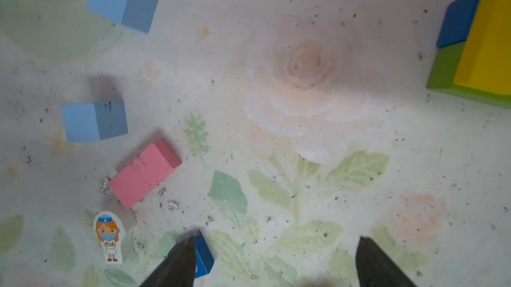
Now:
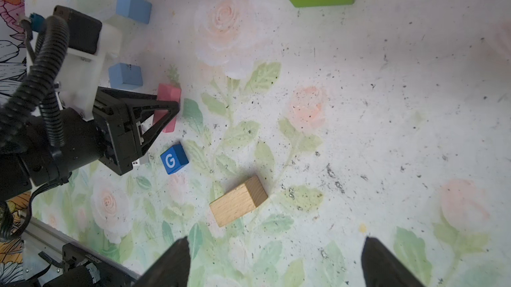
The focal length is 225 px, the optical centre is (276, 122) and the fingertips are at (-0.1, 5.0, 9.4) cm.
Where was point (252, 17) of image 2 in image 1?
[355, 82]
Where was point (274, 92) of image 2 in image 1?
[373, 191]
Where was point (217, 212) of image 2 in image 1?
out of view
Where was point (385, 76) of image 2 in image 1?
out of view
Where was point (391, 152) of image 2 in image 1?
[508, 283]
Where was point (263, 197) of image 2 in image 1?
out of view
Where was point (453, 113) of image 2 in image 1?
out of view
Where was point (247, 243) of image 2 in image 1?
out of view
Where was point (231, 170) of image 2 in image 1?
[289, 279]
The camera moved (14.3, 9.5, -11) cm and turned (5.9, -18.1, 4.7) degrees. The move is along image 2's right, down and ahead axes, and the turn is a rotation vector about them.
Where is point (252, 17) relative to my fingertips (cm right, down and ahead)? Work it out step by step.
Same point in image 1: (355, 82)
Lens distortion: small
Corrected for the turn = (355, 82) rotated by (-5.9, 18.1, -4.7) degrees = (442, 90)
Shift in x = 442 − 252 = 190 px
Pixels from centre = 442 − 276 = 166 px
Depth = (focal length × move right − pixels from centre × move ahead) / shift = (225 × 14.3 − 166 × (-11)) / 190 = (3217.5 − (-1826)) / 190 = 5043.5 / 190 = 26.5 cm
Right of the camera ≈ -2.8 cm
Down from the camera ≈ -11.7 cm
Offset = (right, down, depth) − fingertips = (-2.8, -11.7, 26.5) − (-0.1, 5.0, 9.4) = (-2.7, -16.7, 17.1) cm
Between the fingers? no
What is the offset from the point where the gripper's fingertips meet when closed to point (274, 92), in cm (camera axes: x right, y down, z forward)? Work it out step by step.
Same point in image 1: (373, 191)
Lens distortion: small
Corrected for the turn = (373, 191) rotated by (-5.9, 18.1, -4.7) degrees = (490, 223)
Shift in x = 490 − 274 = 216 px
Pixels from centre = 490 − 276 = 214 px
Depth = (focal length × move right − pixels from centre × move ahead) / shift = (225 × 14.3 − 214 × (-11)) / 216 = (3217.5 − (-2354)) / 216 = 5571.5 / 216 = 25.8 cm
Right of the camera = (x − centre x) × depth / focal length = (274 − 276) × 25.8 / 225 = -0.2 cm
Down from the camera = (y − centre y) × depth / focal length = (92 − 122) × 25.8 / 225 = -3.4 cm
Offset = (right, down, depth) − fingertips = (-0.2, -3.4, 25.8) − (-0.1, 5.0, 9.4) = (-0.1, -8.4, 16.4) cm
Between the fingers? no
